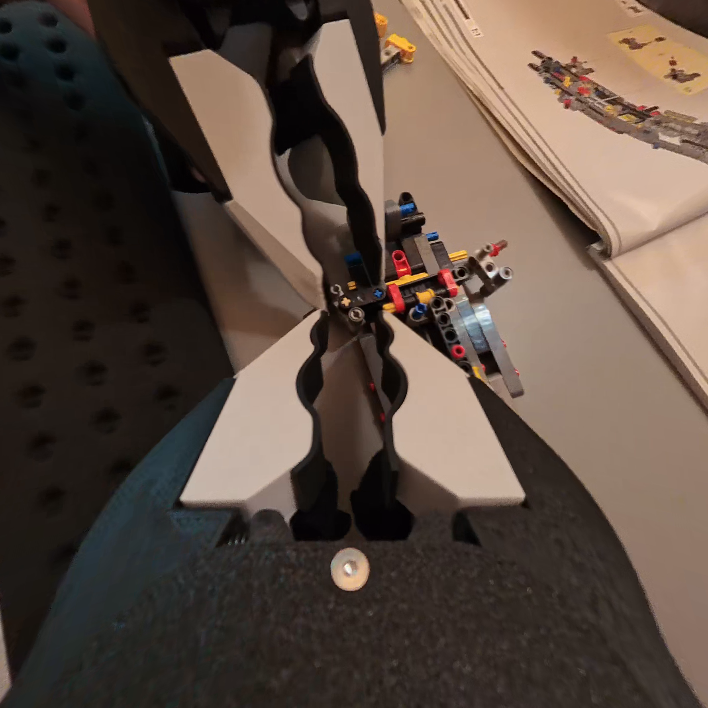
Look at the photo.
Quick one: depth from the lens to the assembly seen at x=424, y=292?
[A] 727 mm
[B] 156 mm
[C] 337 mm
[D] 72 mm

[B]

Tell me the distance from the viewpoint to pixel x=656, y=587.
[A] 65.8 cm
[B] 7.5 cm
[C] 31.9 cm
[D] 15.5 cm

[D]

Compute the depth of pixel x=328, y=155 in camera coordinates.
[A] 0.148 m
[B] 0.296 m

[A]

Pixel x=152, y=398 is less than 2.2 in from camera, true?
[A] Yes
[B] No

[B]

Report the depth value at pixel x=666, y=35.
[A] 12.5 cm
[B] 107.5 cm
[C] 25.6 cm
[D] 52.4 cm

[C]

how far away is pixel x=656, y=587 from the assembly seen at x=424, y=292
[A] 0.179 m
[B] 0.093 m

[A]

